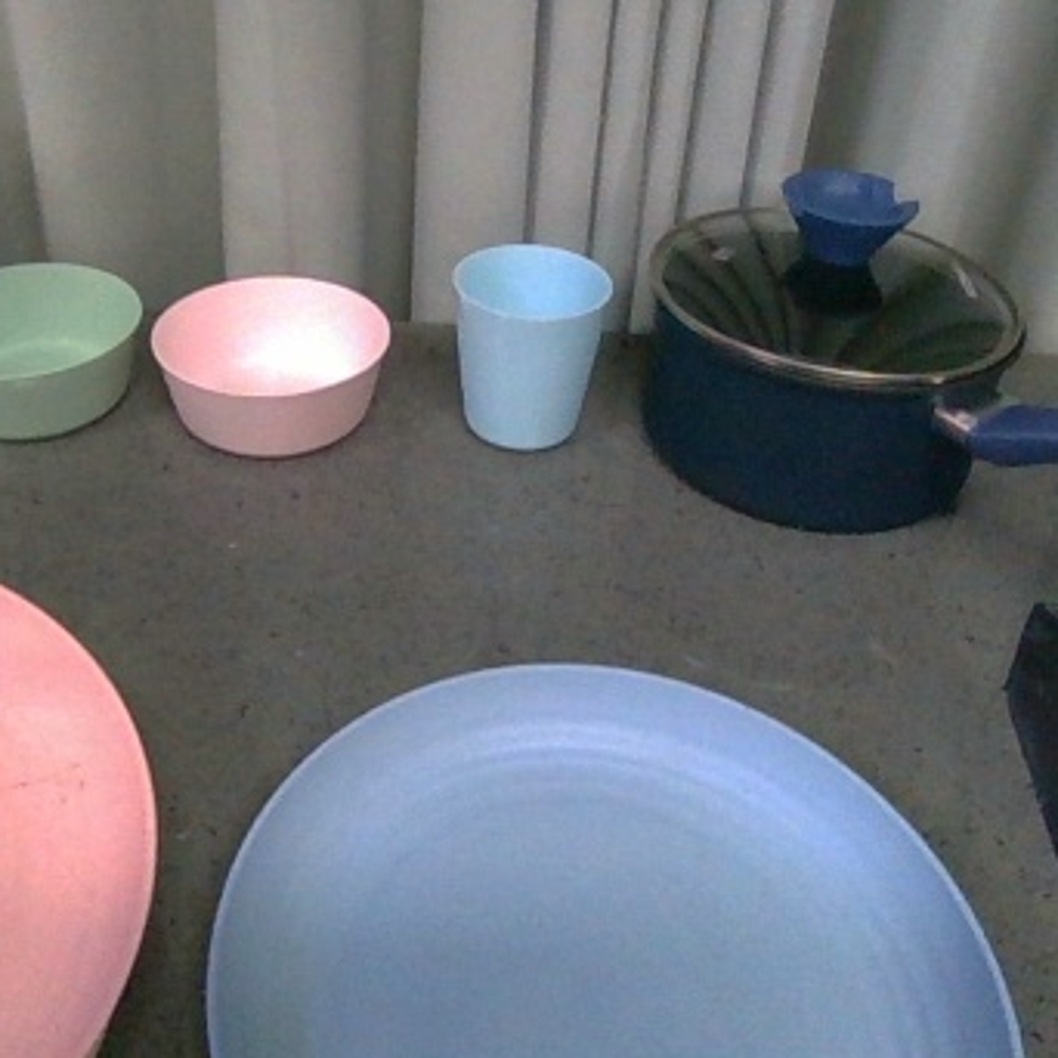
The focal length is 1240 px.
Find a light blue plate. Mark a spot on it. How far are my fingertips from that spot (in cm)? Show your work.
Where the fingertips would meet: at (487, 638), depth ~ 10.0 cm
Light blue plate: at (536, 873), depth ~ 39.1 cm
Ahead = object depth - fingertip depth = 39.1 - 10.0 = 29.1 cm
Right of the fingertips ~ 3.8 cm
Down from the fingertips ~ 14.1 cm
Straight-line distance = sqrt(ahead**2 + right**2 + down**2) = sqrt(29.1**2 + 3.8**2 + 14.1**2) = 32.6 cm
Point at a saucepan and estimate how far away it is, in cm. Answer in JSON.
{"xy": [833, 354], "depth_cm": 51.8}
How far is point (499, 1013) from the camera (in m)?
0.352
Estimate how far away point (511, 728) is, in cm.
43.0
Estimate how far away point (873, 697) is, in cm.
46.8
